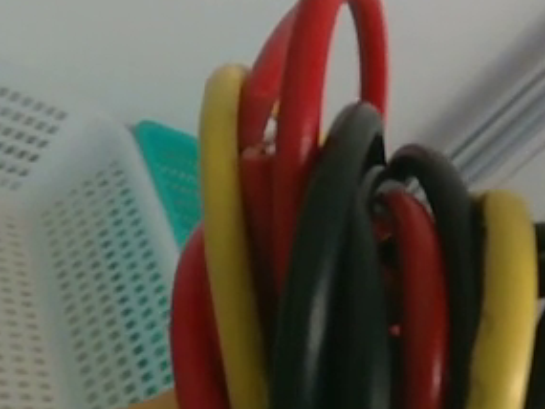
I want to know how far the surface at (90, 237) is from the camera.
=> 23.4 inches
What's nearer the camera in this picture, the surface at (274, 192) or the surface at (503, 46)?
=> the surface at (274, 192)
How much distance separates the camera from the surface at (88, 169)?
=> 24.5 inches
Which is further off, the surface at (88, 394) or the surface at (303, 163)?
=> the surface at (88, 394)
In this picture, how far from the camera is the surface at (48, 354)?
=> 21.8 inches
